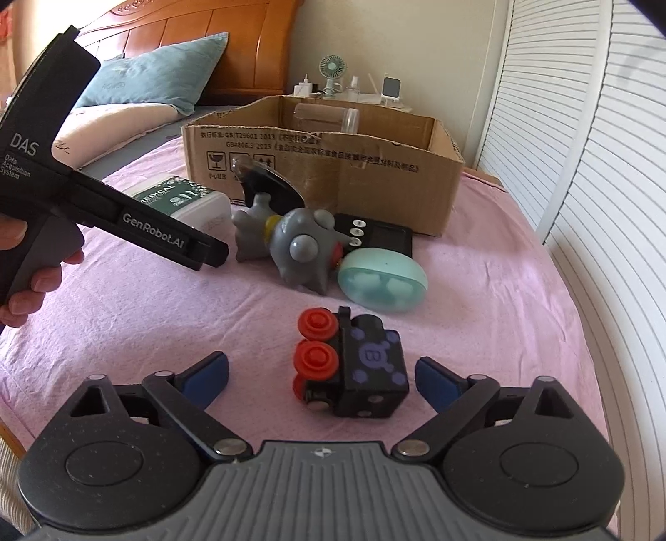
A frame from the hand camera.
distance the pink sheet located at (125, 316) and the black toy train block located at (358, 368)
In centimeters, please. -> 15.2 centimetres
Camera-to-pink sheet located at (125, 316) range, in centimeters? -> 17.1 centimetres
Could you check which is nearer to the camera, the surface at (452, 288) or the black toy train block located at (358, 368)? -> the black toy train block located at (358, 368)
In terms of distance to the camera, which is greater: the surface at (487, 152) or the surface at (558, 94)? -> the surface at (487, 152)
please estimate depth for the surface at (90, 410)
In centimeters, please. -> 6.7 centimetres
